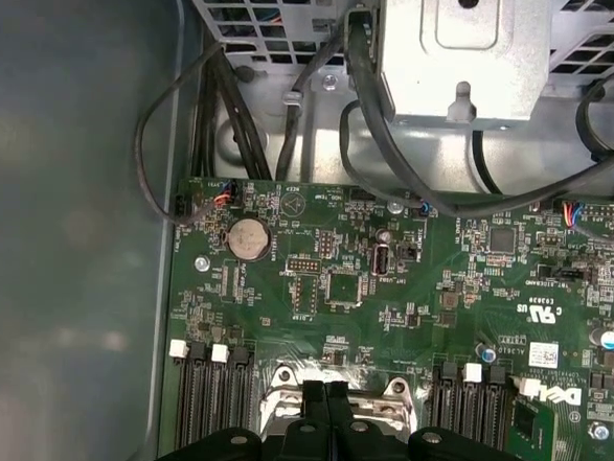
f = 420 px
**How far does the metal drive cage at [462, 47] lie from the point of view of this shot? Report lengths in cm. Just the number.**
12.3

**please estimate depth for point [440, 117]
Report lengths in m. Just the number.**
0.125

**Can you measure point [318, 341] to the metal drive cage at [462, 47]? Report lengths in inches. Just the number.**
5.6

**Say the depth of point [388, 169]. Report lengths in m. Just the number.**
0.217

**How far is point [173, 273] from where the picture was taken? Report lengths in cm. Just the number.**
21.2

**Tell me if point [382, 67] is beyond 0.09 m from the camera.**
yes

